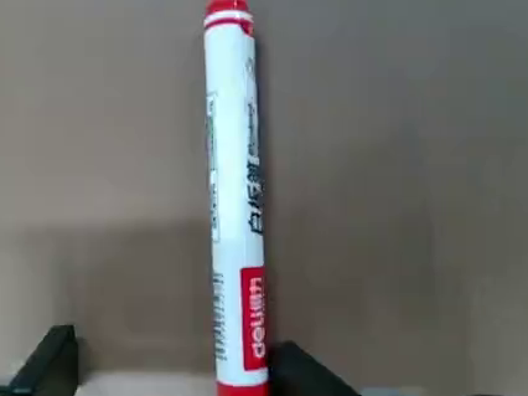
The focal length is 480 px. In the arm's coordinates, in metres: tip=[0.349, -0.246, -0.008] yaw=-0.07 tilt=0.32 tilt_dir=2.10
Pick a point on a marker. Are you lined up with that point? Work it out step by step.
Marker: at (232, 108)
Going straight down, the gripper lands at: (178, 346)
Offset right in the image ≈ 0.021 m
Offset up in the image ≈ 0.072 m
Image right, in the arm's axes = (cos(yaw), sin(yaw)) = (cos(-0.07), sin(-0.07)) = (0.998, -0.070)
Image up, in the arm's axes = (-sin(yaw), cos(yaw)) = (0.070, 0.998)
Move = offset right * image right + offset up * image up = 0.021 * (0.998, -0.070) + 0.072 * (0.070, 0.998) = (0.026, 0.070) m
Target = tip + move = (0.349, -0.246) + (0.026, 0.070) = (0.375, -0.176) m
Length of the move = sqrt(0.026^2 + 0.070^2) = 0.075 m
Lined up (within 0.02 m)? 0.075 >= 0.02, so no
